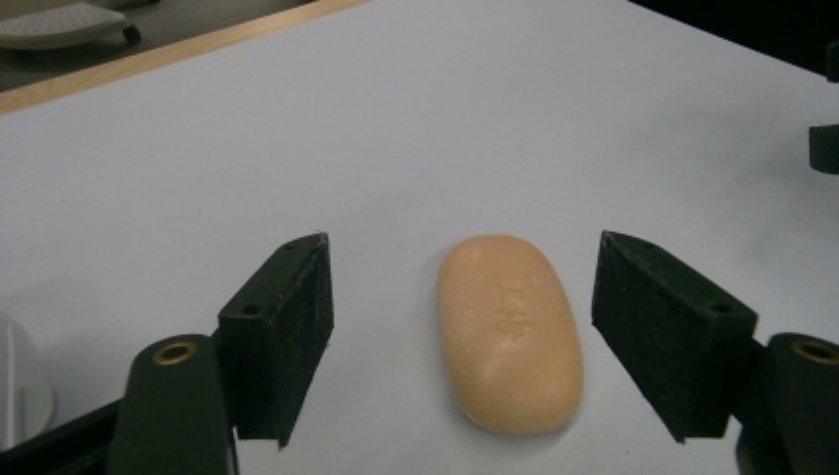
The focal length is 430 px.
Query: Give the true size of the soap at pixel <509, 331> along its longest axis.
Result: 87 mm.
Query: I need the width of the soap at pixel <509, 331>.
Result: 55 mm.
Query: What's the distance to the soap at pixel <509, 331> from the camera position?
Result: 170 mm.
